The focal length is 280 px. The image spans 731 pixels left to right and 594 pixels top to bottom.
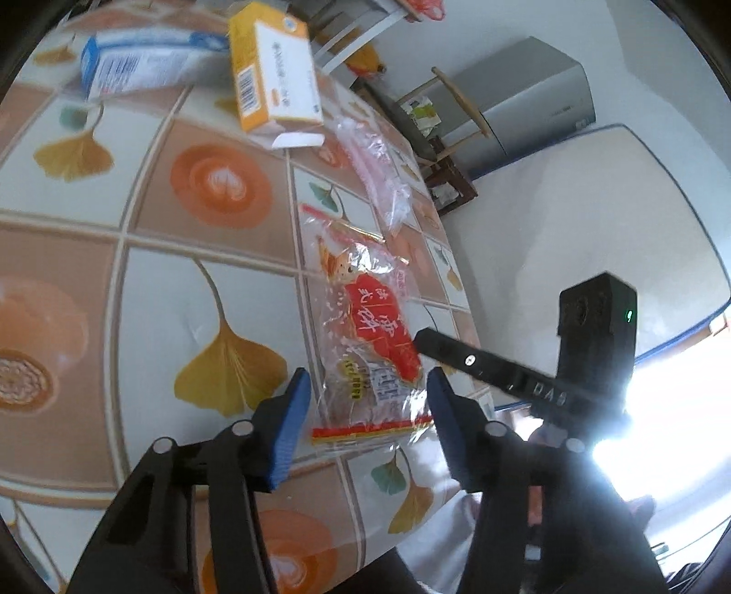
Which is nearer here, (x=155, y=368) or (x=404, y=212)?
(x=155, y=368)

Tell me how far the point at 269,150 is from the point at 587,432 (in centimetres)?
26.9

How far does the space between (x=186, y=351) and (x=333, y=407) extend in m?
0.075

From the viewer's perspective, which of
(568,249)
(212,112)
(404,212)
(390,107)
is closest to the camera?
(212,112)

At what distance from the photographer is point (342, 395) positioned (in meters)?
0.140

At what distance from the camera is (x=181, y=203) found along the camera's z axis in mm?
107

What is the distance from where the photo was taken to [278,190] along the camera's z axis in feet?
0.535

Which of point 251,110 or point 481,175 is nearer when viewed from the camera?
point 251,110

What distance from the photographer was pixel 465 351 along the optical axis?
158 millimetres

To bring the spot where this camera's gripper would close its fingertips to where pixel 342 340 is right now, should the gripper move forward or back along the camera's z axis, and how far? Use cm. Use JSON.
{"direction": "forward", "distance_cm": 2.6}

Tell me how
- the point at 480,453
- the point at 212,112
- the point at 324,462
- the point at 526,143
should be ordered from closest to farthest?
the point at 480,453, the point at 324,462, the point at 212,112, the point at 526,143

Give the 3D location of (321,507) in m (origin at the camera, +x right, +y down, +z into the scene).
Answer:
(-0.020, 0.091, 0.103)

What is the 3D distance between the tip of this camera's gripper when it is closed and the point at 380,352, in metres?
0.029

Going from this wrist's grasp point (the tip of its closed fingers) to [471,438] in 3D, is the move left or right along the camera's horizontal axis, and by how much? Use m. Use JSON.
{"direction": "right", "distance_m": 0.033}

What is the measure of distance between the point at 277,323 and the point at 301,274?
0.036m

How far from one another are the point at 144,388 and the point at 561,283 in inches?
62.38

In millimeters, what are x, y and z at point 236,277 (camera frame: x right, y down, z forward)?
(-60, -14, 121)

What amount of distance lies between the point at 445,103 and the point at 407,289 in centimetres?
194.0

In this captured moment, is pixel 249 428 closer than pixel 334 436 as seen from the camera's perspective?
Yes

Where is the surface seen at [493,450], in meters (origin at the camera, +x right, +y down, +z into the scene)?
(0.038, 0.042, 0.070)

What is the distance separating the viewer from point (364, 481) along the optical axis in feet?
0.416

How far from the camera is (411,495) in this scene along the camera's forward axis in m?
0.147

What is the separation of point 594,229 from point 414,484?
64.77 inches

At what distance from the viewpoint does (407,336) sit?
180mm

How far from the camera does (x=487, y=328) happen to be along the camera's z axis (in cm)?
141.7

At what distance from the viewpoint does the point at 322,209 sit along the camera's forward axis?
0.630 ft

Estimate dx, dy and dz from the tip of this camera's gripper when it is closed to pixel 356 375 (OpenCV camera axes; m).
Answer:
(-0.004, 0.001, 0.014)
